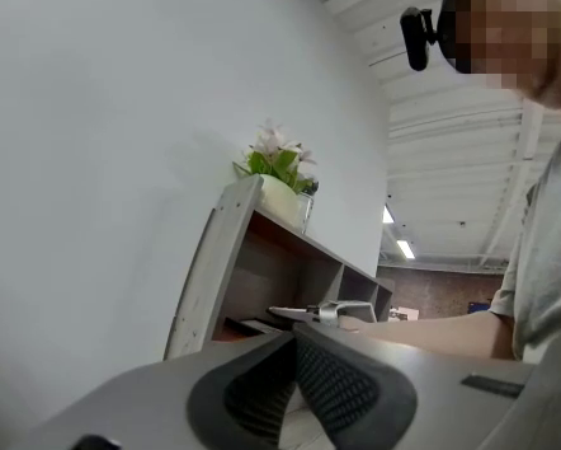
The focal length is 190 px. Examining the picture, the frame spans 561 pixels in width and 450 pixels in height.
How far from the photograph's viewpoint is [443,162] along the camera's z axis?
1.799 m

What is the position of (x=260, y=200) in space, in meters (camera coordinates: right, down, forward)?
(-0.034, -0.043, 0.330)

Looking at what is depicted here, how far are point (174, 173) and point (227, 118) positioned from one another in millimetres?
185

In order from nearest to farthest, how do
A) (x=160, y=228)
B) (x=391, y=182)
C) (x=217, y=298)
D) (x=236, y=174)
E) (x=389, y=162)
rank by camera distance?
1. (x=217, y=298)
2. (x=160, y=228)
3. (x=236, y=174)
4. (x=389, y=162)
5. (x=391, y=182)

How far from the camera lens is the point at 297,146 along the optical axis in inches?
14.23

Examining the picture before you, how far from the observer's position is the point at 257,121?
0.467m

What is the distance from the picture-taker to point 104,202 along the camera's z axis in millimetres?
249

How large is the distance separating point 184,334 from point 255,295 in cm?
20.1

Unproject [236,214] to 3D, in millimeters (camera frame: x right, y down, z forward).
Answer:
(-69, -18, 300)

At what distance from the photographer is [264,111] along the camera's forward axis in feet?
1.590

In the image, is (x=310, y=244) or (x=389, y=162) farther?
(x=389, y=162)

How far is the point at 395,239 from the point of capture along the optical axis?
149.15 inches

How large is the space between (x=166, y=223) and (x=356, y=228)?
753mm

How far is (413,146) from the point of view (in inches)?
71.29

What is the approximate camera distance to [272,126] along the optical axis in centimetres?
35.8

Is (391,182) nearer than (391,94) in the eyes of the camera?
No

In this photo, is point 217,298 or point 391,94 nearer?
point 217,298

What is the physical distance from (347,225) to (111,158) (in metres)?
0.776

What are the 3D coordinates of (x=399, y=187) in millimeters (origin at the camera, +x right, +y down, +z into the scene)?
(1740, -570, 2551)

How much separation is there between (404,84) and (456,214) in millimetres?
2480

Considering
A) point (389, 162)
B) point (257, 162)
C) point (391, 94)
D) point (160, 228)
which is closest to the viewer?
point (160, 228)

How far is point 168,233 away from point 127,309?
0.513 feet

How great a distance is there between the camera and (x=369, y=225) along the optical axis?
96.1cm
